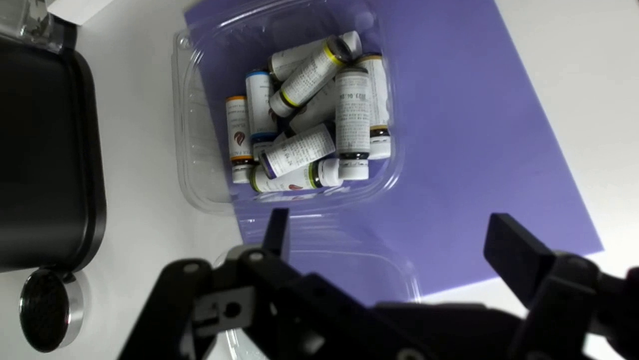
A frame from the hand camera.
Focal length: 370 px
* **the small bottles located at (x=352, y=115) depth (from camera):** 0.255m
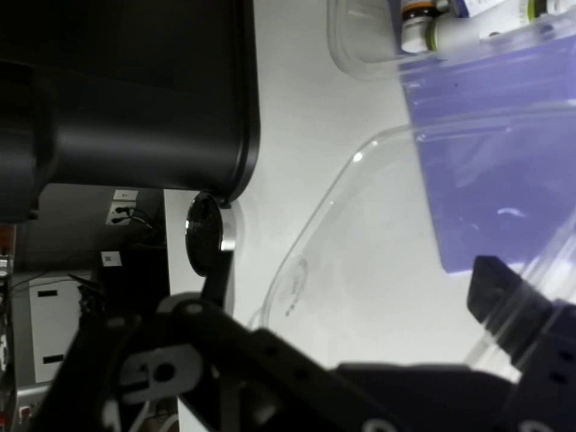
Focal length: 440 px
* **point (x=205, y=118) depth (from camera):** 0.436m
